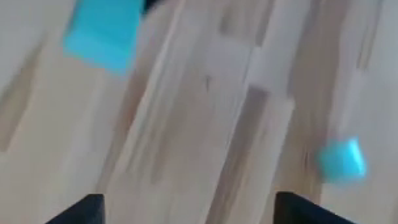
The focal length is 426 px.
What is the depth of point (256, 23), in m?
0.407
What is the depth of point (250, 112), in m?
0.385
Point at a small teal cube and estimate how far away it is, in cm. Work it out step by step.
Location: (341, 158)
Edge pixels: (319, 167), (362, 157)
Size in pixels = √((362 - 319)² + (167 - 157)²) = 44 px
Physical size ≈ 3.7 cm
Depth = focal length × physical size / size in pixels = 426 × 3.7 / 44 = 35.8 cm
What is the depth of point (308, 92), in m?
0.391
